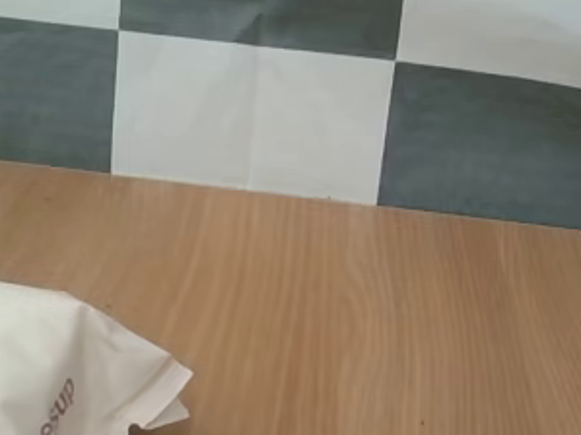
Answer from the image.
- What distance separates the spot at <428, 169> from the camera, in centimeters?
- It's roughly 43.2 centimeters from the lens.
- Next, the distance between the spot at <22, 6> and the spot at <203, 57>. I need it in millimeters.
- The distance is about 102 millimeters.
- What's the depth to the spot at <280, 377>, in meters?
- Its depth is about 0.305 meters.
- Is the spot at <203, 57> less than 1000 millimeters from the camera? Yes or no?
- Yes.
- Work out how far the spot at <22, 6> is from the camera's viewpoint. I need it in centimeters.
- 42.7 centimeters or so.
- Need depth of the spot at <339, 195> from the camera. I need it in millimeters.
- I'd estimate 438 millimeters.
